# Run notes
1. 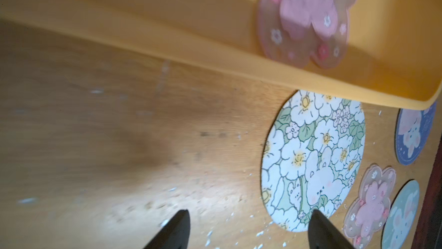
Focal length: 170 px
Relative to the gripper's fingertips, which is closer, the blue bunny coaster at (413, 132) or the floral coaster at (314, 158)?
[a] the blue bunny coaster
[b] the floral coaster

b

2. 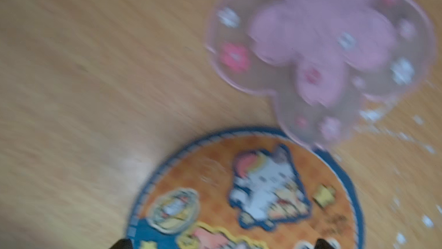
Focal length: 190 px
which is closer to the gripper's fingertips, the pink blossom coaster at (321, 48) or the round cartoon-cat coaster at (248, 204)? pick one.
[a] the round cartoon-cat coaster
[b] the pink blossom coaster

a

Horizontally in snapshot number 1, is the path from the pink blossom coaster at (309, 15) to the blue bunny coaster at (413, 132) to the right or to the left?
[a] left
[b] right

b

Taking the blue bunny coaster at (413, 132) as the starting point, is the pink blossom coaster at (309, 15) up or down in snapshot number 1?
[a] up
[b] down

a

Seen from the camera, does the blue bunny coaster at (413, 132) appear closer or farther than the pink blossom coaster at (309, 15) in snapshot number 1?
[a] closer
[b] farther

b

